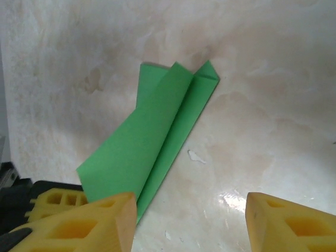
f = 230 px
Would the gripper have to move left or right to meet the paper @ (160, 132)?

Left.

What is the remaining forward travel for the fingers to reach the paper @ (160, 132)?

2.6 inches.

